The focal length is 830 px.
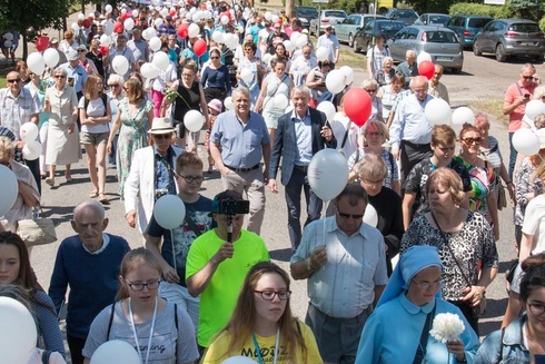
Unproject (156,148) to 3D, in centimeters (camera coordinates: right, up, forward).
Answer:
(-103, 29, 728)

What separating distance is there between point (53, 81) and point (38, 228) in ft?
19.9

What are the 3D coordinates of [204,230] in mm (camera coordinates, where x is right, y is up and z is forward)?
(-502, -359, 6050)

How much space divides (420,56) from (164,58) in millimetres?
4266

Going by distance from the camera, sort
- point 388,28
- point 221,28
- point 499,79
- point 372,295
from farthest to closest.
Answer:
point 388,28 > point 499,79 > point 221,28 > point 372,295

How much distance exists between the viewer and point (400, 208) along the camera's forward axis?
259 inches

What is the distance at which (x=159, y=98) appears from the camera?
41.2 ft

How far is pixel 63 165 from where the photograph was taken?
43.7 feet

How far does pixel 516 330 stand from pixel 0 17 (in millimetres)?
16349

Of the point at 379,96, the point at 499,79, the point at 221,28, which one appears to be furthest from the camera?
the point at 499,79

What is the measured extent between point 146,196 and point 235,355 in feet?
10.9

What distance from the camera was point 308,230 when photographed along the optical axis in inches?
218

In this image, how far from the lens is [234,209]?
5236 millimetres

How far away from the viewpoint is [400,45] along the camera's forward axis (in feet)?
101

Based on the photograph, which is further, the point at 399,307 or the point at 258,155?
the point at 258,155

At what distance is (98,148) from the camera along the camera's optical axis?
1151 centimetres

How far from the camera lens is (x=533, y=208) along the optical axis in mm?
6359

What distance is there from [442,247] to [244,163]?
3432mm

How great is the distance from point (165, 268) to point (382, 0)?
5599cm

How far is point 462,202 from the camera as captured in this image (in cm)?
580

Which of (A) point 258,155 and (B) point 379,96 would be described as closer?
(A) point 258,155

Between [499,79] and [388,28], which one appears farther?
[388,28]

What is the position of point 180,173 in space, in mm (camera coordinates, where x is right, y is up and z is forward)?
(-676, 65, 6077)
